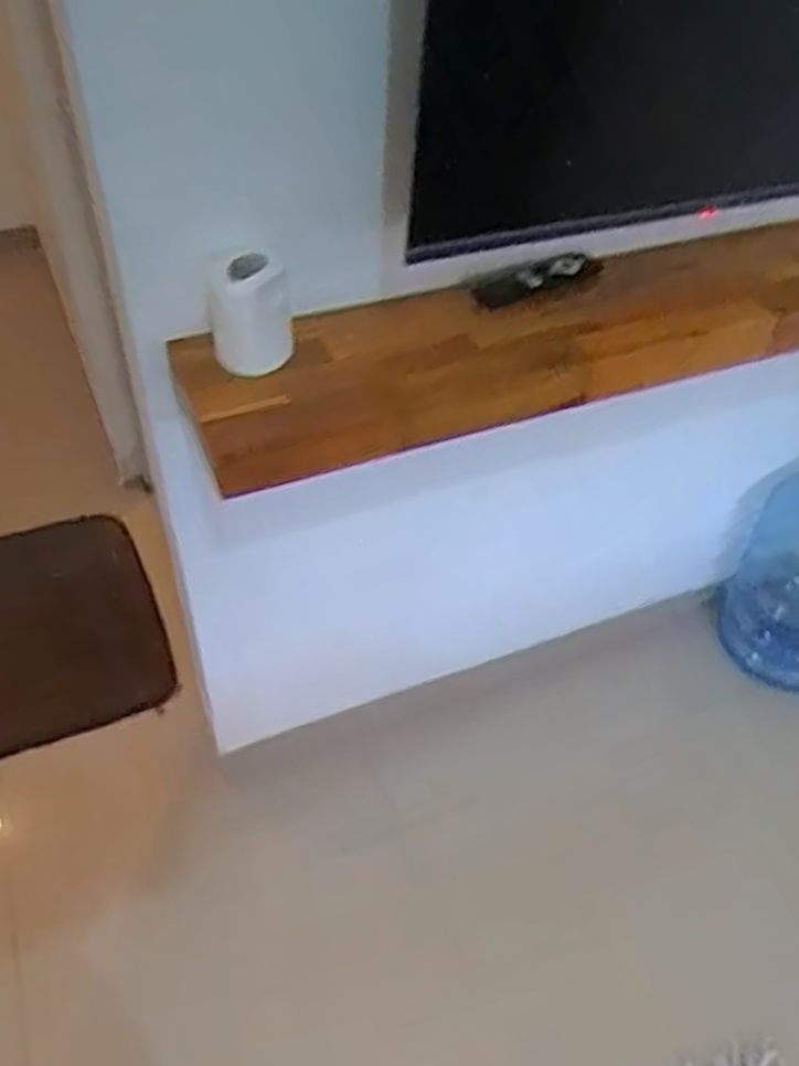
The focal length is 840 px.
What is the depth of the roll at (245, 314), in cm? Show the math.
Opposite edges: (242, 253), (260, 377)
Real size ≈ 12.7 cm
Apparent size = √((260 − 242)² + (377 − 253)²) = 125 px
Depth = focal length × real size ÷ apparent size = 840 × 12.7 ÷ 125 = 85.3 cm
